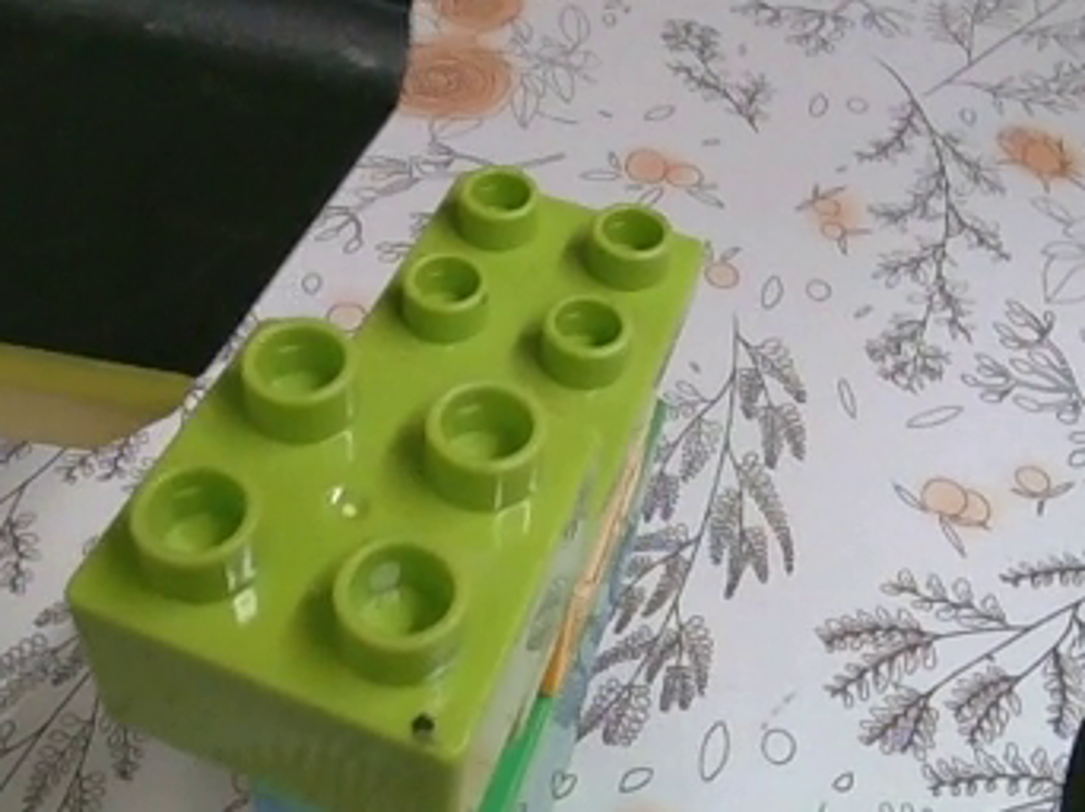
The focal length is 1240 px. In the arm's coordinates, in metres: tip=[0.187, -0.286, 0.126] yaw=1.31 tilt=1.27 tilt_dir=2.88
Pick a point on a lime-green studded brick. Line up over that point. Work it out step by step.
Lime-green studded brick: pixel (420, 499)
Spot straight below the gripper: (459, 771)
Gap right in the image ≈ -0.003 m
Gap up in the image ≈ 0.021 m
Image right, in the arm's axes = (cos(yaw), sin(yaw)) = (cos(1.31), sin(1.31)) = (0.258, 0.966)
Image up, in the arm's axes = (-sin(yaw), cos(yaw)) = (-0.966, 0.258)
Move = gap right × image right + gap up × image up = -0.003 × (0.258, 0.966) + 0.021 × (-0.966, 0.258) = (-0.021, 0.003) m
New position = tip + move = (0.187, -0.286) + (-0.021, 0.003) = (0.166, -0.283) m
Distance to move = √((-0.021)² + 0.003²) = 0.021 m
Already lined up (within 0.02 m)? 0.021 ≥ 0.02, so no
